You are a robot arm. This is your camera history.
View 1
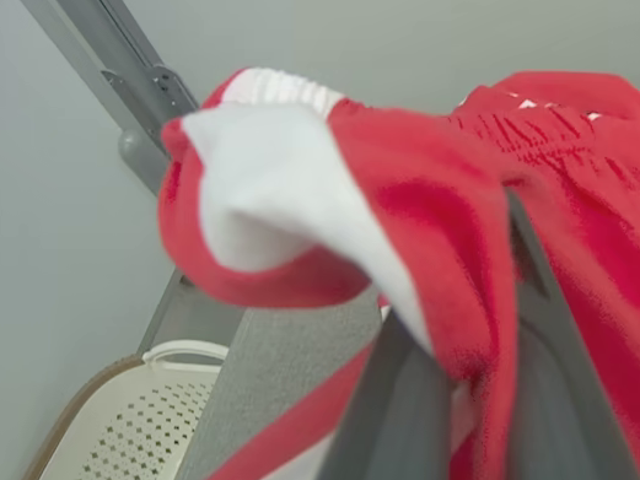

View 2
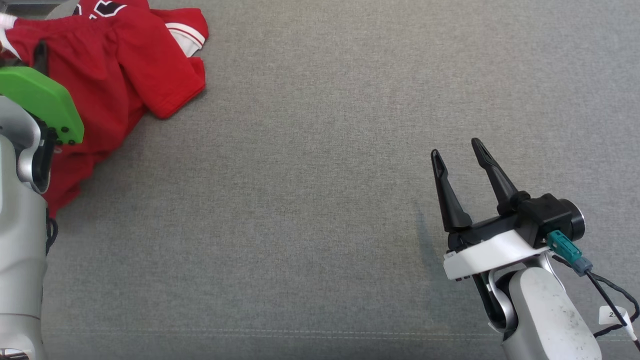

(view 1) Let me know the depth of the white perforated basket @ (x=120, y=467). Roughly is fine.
628 mm
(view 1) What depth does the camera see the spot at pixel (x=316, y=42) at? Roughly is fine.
700 mm
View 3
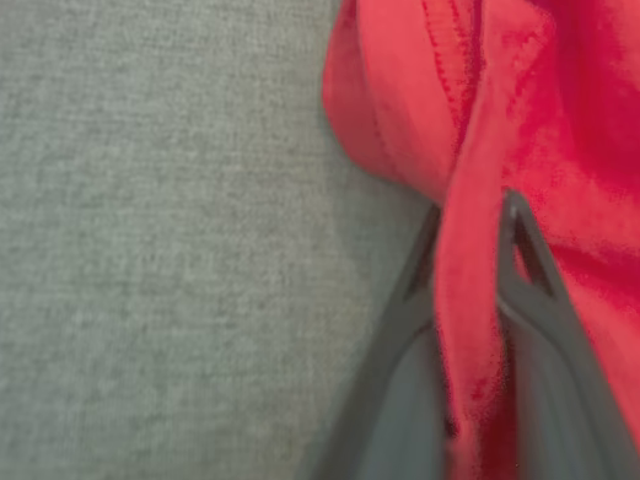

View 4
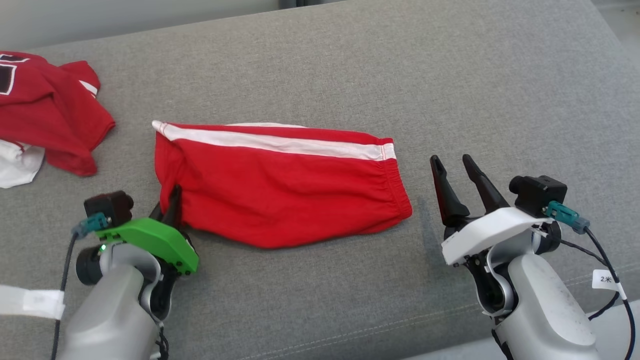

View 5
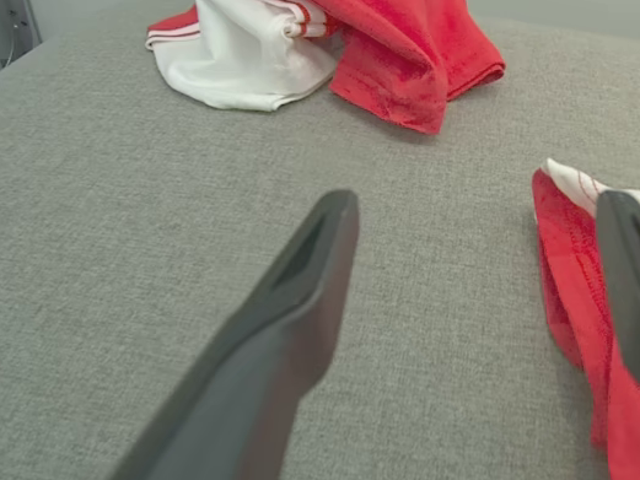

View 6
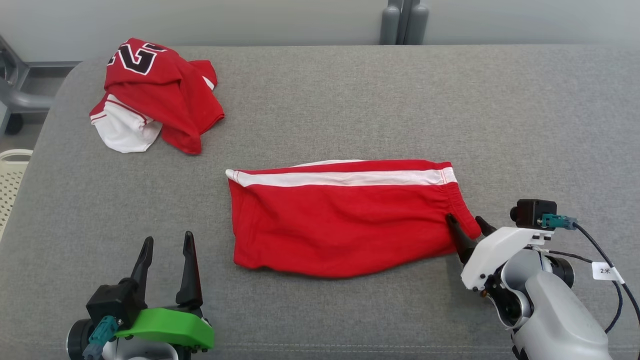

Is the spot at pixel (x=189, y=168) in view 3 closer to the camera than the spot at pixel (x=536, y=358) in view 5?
Yes
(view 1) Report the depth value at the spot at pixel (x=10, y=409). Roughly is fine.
606 mm
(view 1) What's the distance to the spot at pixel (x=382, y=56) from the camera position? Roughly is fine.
684 mm
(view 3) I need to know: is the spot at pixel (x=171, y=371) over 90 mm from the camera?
Yes
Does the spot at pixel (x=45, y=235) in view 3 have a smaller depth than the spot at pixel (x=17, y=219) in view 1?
Yes
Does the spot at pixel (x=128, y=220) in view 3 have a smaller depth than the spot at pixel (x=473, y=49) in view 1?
Yes
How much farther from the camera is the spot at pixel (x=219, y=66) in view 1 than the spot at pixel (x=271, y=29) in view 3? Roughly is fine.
634 mm
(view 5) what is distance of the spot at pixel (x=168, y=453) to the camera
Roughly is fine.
67 mm
